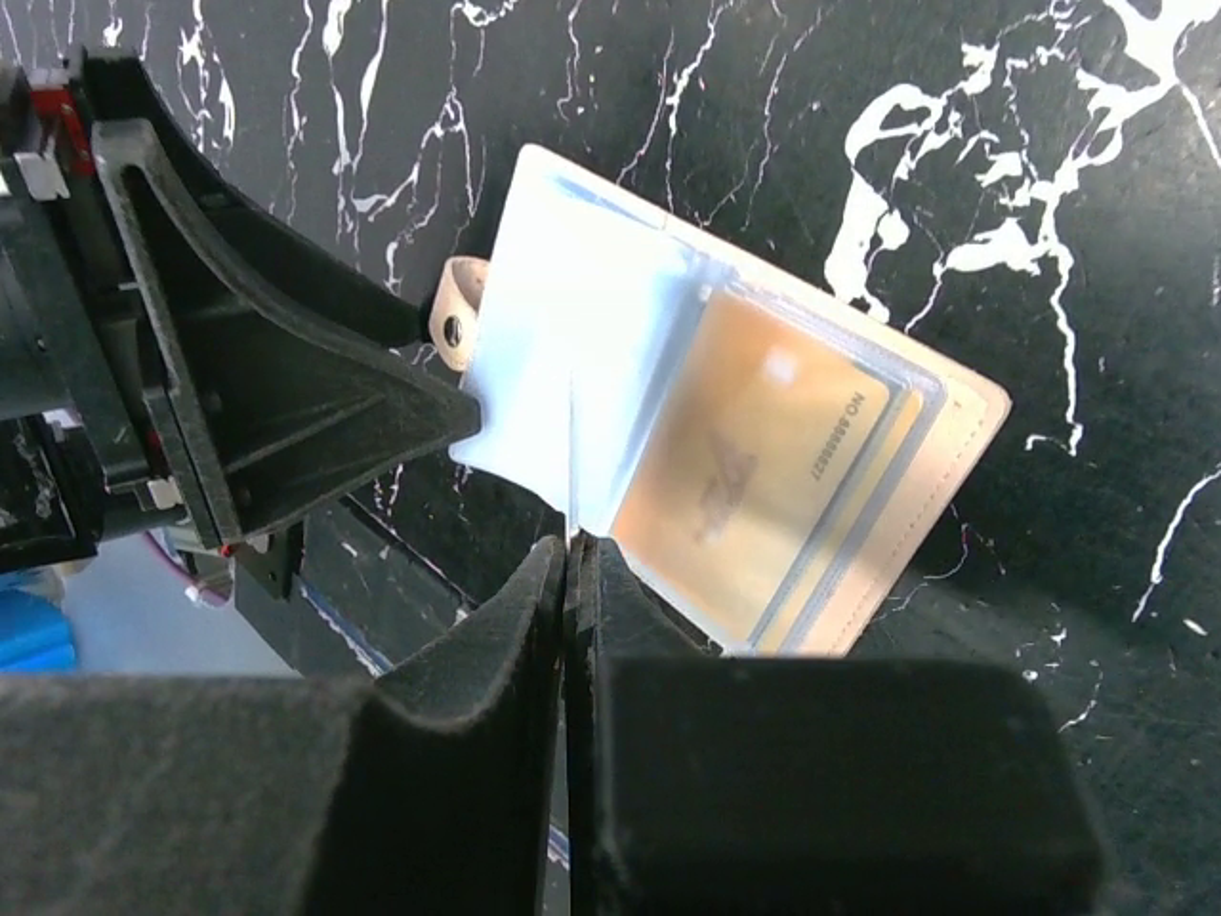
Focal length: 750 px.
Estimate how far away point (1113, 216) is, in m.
0.15
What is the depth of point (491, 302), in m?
0.22
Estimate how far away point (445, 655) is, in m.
0.09
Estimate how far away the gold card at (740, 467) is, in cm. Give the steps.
Physical size ≈ 5.3 cm
Endpoints: (660, 415), (818, 519)
Size in pixels = sqrt((818 - 660)^2 + (519 - 415)^2) = 189 px
Distance = focal length * physical size / size in pixels = 750 * 5.3 / 189 = 21.0 cm
